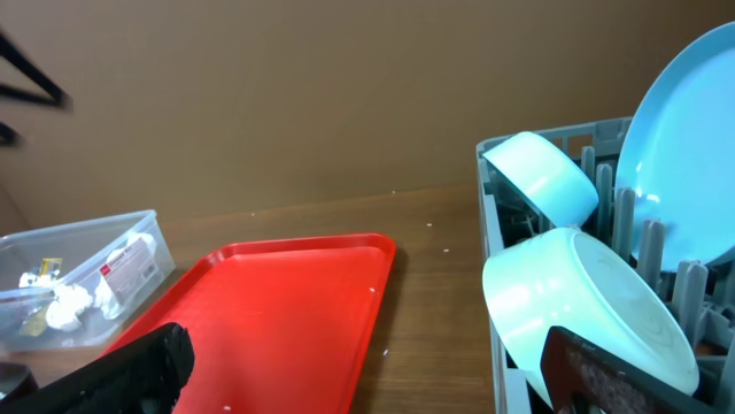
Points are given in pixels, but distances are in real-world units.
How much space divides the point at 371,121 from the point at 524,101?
0.230m

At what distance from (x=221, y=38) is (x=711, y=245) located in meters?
0.646

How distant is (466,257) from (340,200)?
0.292 meters

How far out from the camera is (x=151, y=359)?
78 millimetres

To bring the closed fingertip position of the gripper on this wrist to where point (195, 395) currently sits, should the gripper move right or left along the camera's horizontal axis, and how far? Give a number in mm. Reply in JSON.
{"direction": "left", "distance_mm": 154}

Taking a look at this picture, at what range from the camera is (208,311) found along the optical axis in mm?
452

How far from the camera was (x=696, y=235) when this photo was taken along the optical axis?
0.293m

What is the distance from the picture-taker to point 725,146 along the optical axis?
0.946 ft

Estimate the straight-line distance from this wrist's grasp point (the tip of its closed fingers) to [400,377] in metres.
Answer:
0.239

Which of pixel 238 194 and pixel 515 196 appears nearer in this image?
pixel 515 196

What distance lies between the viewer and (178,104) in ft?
2.141

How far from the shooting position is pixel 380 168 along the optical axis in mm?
636

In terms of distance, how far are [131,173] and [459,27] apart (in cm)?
66.7

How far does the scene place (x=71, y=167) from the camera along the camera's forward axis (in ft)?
2.510

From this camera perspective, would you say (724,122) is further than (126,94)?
No

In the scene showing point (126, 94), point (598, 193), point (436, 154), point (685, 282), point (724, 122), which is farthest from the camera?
point (126, 94)

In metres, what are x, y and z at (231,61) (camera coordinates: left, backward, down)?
(0.214, -0.600, -0.233)

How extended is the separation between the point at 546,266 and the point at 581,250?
26mm

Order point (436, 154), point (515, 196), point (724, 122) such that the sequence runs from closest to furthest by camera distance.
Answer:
1. point (724, 122)
2. point (515, 196)
3. point (436, 154)

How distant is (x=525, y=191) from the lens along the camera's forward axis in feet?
1.046

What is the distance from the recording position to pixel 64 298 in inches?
15.92

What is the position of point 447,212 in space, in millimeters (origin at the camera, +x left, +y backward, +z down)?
(-121, -542, 9)

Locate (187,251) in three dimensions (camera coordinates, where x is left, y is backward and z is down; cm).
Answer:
(29.7, -62.6, 7.6)

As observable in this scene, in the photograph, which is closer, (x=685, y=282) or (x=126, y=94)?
(x=685, y=282)

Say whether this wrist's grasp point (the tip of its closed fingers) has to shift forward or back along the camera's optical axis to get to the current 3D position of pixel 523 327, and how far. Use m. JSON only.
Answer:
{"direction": "forward", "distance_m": 0.090}

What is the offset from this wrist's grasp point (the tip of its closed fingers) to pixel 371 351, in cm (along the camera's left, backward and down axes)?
(-0.7, -24.5, 9.8)

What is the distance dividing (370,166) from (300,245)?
192 mm
